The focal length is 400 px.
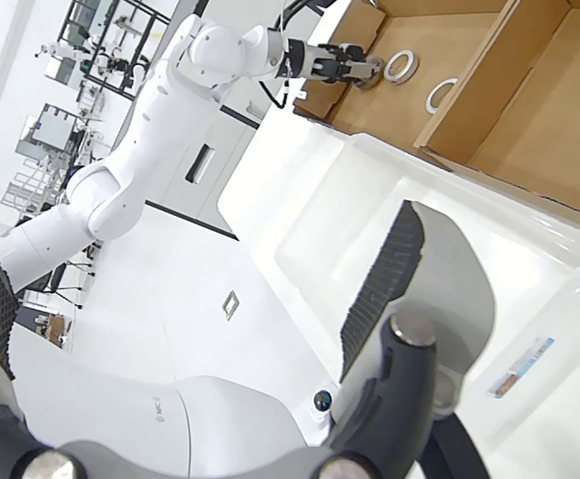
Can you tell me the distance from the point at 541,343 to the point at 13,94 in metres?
6.259

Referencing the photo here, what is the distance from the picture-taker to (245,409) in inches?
21.56

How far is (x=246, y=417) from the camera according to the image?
0.534 m

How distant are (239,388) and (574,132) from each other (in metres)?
0.508

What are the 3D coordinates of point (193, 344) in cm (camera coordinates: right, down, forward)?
(-63.8, 67.2, 243.4)

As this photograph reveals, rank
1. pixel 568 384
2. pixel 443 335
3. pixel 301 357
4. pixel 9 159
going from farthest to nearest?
1. pixel 9 159
2. pixel 301 357
3. pixel 568 384
4. pixel 443 335

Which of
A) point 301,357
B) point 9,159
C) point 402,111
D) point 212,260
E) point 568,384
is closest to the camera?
point 568,384

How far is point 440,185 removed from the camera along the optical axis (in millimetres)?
499

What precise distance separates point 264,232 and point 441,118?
0.426 metres

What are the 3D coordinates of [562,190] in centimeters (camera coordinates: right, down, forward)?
(24.5, -4.5, 40.6)

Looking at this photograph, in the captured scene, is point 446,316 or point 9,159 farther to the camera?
point 9,159

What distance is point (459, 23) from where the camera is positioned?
57.2 cm

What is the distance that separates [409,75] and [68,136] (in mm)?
4603

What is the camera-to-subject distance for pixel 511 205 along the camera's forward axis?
0.339 m

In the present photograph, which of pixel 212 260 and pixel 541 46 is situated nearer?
pixel 541 46

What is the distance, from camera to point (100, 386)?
44.6 centimetres

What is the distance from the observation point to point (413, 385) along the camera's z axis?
7.3 cm

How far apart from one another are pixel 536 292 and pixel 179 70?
482 mm

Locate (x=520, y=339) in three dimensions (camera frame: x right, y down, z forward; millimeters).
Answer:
(157, 70, 310)

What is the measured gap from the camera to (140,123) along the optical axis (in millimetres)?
529

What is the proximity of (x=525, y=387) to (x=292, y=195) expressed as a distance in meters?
0.491

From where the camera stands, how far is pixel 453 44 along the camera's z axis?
1.857 feet

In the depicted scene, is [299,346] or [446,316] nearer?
[446,316]
